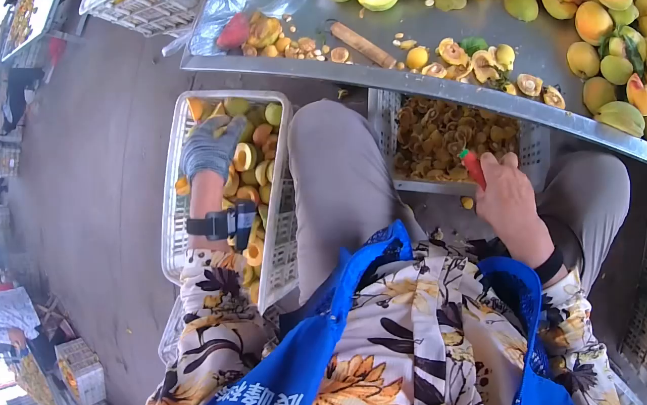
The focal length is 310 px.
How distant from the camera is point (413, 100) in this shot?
2.456ft

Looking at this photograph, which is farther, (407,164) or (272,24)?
(407,164)

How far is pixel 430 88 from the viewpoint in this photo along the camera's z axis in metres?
0.350

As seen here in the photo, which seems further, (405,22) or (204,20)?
(204,20)

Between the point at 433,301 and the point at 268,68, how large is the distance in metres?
0.388

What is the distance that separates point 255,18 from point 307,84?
1.439 feet

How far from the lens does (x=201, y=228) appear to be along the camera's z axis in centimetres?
36.9

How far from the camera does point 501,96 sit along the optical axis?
320 millimetres

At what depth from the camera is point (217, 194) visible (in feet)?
1.268

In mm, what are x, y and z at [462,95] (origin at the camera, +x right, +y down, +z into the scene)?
(171, -129, 335)

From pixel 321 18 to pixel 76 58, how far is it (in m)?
2.069

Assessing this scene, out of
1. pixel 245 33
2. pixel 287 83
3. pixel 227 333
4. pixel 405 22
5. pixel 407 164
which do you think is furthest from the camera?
pixel 287 83

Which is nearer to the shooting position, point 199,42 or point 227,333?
point 227,333

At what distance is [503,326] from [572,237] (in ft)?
0.564

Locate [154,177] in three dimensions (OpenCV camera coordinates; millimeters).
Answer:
(-712, -96, 1167)

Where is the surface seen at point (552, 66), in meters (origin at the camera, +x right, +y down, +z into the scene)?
(0.336, -0.192, 0.327)

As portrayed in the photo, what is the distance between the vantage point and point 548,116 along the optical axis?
295mm

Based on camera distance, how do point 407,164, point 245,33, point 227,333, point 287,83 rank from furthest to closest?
point 287,83
point 407,164
point 245,33
point 227,333

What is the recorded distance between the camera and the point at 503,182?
1.019 feet

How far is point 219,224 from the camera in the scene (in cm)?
38.3

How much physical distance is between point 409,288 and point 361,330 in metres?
0.085

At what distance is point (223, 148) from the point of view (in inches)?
15.46

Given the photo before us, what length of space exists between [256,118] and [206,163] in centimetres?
34.8
